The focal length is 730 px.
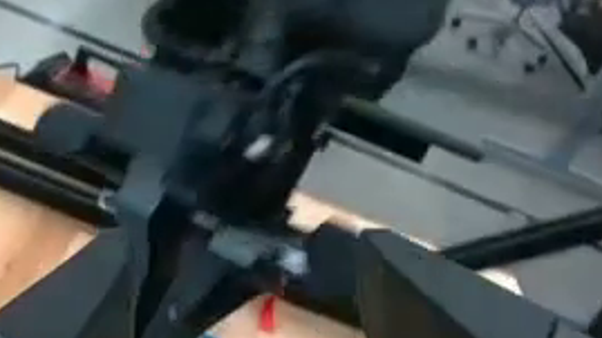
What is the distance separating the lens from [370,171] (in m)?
2.878

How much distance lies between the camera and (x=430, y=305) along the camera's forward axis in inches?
3.32

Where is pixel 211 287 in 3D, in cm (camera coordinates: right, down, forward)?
(-3.8, 4.9, 30.2)

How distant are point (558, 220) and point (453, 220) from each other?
2.256 m

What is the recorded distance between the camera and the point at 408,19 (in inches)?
10.16

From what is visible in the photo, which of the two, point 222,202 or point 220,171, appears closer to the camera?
point 220,171

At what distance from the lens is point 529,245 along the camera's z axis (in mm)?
610

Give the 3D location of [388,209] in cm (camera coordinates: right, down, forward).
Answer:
(29.9, 14.1, 269.7)

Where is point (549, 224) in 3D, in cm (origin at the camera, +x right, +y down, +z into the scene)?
(19.1, 4.3, 61.1)

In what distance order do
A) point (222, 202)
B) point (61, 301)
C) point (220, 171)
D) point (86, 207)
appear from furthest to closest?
1. point (86, 207)
2. point (222, 202)
3. point (220, 171)
4. point (61, 301)

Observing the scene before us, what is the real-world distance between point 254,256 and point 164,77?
82 mm

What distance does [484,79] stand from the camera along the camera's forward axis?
4397 mm

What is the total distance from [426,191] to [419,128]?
2.041 metres

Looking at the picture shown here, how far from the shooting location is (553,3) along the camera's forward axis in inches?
187.43

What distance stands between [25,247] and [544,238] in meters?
0.410

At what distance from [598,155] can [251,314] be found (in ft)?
12.384

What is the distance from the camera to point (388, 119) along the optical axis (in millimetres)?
934

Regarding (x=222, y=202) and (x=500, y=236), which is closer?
(x=222, y=202)

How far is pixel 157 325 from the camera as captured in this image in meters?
0.306

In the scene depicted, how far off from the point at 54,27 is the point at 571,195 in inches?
95.84

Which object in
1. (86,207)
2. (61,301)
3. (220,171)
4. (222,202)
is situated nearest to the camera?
(61,301)

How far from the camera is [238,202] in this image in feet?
0.991
